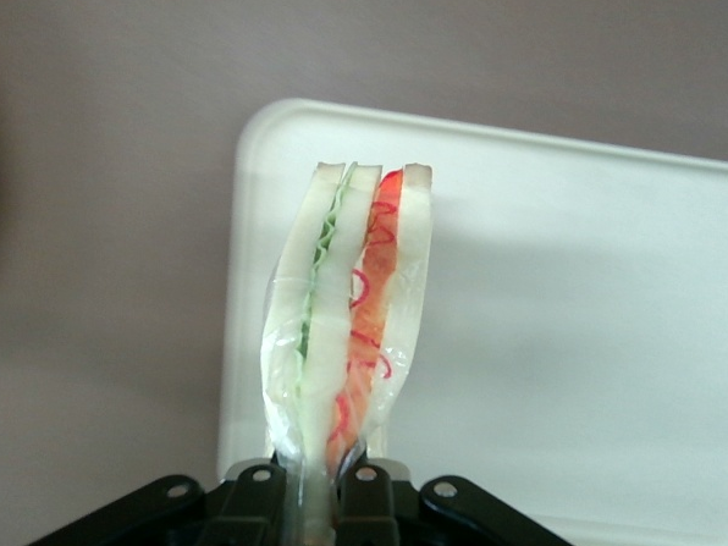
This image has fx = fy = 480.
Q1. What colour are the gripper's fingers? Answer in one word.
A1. Black

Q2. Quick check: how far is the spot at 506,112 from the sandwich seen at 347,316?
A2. 7.2 inches

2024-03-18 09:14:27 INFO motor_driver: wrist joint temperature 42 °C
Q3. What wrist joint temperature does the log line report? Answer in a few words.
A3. 42 °C

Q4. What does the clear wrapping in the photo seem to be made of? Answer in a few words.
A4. Thin transparent plastic

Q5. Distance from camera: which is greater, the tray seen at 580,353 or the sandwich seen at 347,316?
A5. The tray

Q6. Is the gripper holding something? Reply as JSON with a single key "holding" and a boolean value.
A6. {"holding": true}

